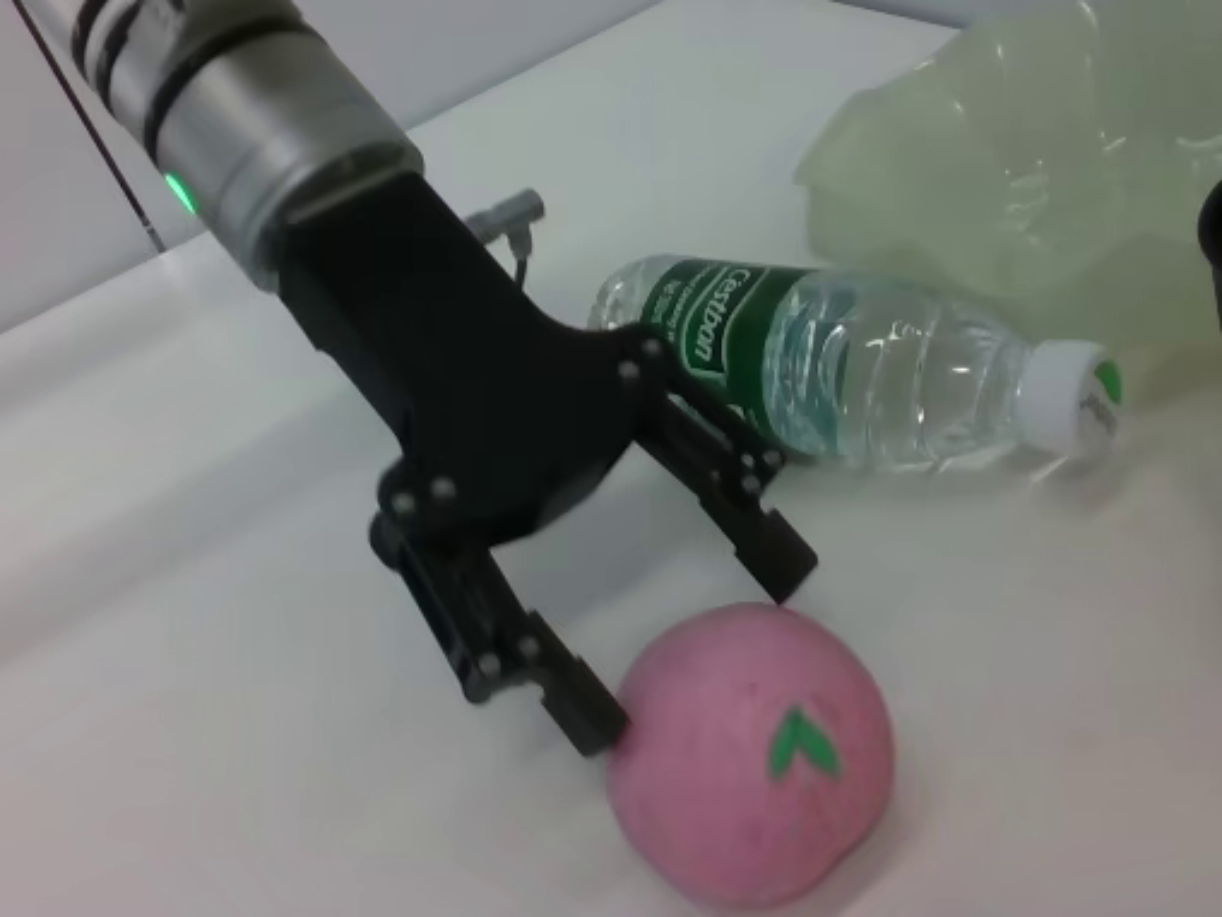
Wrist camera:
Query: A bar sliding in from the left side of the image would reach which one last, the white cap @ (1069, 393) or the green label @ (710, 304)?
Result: the white cap
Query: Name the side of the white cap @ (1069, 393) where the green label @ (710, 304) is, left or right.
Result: left
